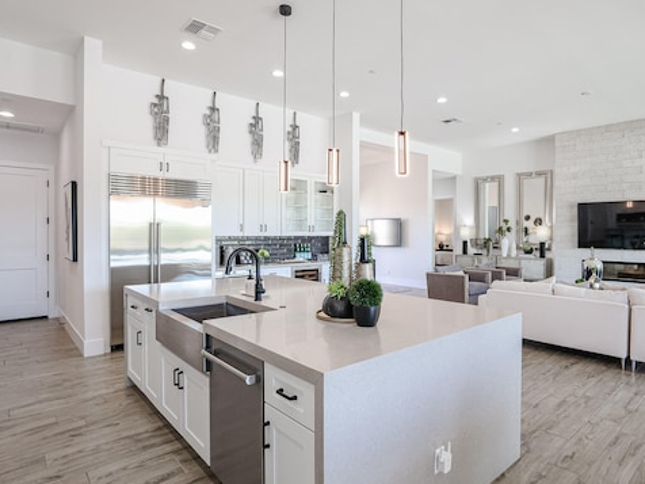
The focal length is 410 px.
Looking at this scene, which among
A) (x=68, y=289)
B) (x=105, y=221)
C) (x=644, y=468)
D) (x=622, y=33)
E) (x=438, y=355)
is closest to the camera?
(x=438, y=355)

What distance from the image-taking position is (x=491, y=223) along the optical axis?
9.47 metres

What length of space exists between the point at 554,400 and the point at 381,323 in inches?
82.6

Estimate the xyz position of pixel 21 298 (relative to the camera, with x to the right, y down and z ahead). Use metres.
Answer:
(-4.48, 0.86, 6.64)

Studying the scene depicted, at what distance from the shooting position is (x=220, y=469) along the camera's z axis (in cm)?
212

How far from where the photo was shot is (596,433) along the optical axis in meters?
2.60

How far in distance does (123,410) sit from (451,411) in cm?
256

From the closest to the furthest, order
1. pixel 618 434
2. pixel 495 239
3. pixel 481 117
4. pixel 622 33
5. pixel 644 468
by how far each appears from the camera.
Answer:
pixel 644 468, pixel 618 434, pixel 622 33, pixel 481 117, pixel 495 239

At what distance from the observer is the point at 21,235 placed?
21.8 ft

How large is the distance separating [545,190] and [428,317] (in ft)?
25.7

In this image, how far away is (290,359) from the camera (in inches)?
59.1

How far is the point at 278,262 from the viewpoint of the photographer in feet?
21.4

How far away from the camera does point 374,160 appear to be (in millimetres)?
10660

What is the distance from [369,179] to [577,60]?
6598mm

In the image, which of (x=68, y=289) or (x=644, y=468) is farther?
(x=68, y=289)

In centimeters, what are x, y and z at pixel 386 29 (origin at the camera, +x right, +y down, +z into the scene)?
(66, -212, 401)

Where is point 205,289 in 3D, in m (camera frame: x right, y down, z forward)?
(-0.91, 0.38, 3.34)

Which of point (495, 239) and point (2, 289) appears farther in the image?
point (495, 239)

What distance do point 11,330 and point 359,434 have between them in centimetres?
626

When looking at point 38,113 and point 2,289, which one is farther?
point 2,289

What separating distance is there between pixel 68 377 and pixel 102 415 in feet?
3.65

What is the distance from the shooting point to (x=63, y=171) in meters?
6.26

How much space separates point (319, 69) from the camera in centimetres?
510
